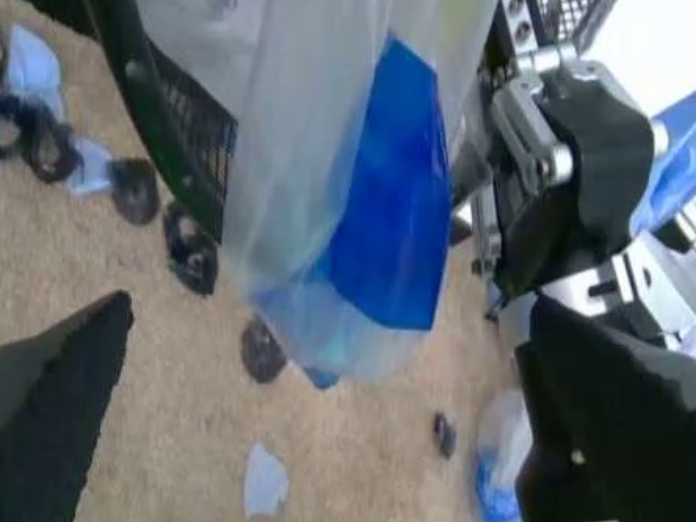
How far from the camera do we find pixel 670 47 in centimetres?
62.3

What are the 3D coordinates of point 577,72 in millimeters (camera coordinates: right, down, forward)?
(86, -53, 208)

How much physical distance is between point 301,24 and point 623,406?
0.089 m

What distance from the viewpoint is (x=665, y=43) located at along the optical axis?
0.617 m

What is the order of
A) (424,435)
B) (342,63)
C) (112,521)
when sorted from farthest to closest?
1. (424,435)
2. (112,521)
3. (342,63)

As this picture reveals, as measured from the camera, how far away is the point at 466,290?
91.7 centimetres

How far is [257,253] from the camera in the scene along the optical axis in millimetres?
149

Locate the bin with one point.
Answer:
[181, 104]

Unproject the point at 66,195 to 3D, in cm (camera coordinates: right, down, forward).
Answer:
(-26.7, -4.8, 45.7)

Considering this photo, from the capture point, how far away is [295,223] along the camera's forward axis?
142 millimetres

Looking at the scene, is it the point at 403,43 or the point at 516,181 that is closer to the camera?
the point at 403,43

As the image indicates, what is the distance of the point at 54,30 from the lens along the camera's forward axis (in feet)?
1.582

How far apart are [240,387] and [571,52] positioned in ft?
1.375

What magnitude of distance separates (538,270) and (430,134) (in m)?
0.093

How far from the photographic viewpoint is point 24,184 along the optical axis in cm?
43.2

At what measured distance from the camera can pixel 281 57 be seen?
0.121 meters

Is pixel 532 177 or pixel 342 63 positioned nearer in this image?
pixel 342 63
